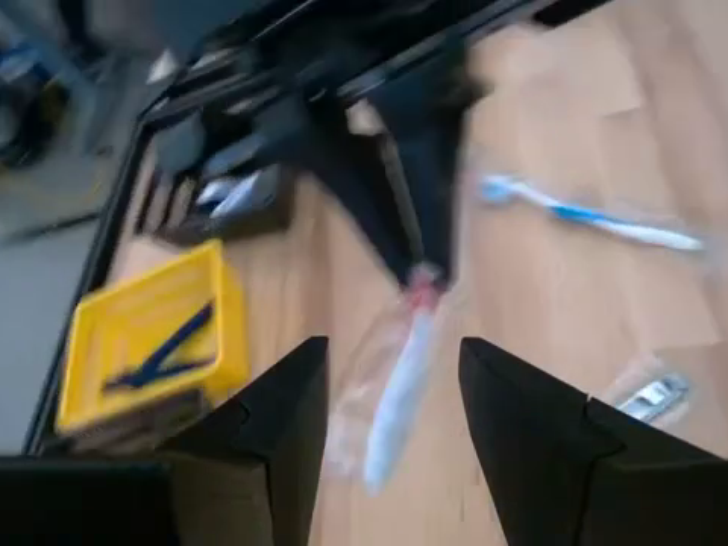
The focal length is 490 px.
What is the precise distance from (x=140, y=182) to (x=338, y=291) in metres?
0.330

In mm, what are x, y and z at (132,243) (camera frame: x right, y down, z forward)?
(-253, -32, 529)

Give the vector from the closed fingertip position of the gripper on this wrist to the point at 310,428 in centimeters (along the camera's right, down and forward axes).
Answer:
(-1.7, 0.6, -2.7)

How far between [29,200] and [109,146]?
53.6cm

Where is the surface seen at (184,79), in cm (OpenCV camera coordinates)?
(-23.0, -24.7, 62.4)

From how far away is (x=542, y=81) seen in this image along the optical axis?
42.0cm

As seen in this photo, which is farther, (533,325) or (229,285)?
(229,285)

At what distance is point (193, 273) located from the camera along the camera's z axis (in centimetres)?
41.5

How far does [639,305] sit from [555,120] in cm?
16.9

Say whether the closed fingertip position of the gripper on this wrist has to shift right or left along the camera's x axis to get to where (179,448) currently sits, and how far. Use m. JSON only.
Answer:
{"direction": "left", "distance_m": 0.031}

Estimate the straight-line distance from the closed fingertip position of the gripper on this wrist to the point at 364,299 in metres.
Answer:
0.274

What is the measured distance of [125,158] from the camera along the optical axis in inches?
23.29

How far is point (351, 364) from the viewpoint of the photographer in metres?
0.361

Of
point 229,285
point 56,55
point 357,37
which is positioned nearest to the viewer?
point 357,37

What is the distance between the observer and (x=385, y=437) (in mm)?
150

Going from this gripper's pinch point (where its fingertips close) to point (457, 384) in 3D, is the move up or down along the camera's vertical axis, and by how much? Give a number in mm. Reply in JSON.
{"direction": "down", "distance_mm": 53}

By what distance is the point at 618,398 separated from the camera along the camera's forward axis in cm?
28.5

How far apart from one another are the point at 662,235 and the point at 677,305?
0.158 feet

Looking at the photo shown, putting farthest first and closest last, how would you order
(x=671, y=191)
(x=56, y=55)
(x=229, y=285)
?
(x=56, y=55) > (x=229, y=285) > (x=671, y=191)

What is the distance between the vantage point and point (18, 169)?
2.681 m

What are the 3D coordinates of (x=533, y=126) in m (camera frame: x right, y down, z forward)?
(0.137, -0.118, 0.401)

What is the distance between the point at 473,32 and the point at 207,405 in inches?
11.12

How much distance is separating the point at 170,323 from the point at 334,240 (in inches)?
6.74

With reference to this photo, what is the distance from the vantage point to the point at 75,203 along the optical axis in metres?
2.285

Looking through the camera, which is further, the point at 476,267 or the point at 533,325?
the point at 476,267

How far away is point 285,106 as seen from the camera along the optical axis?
0.572ft
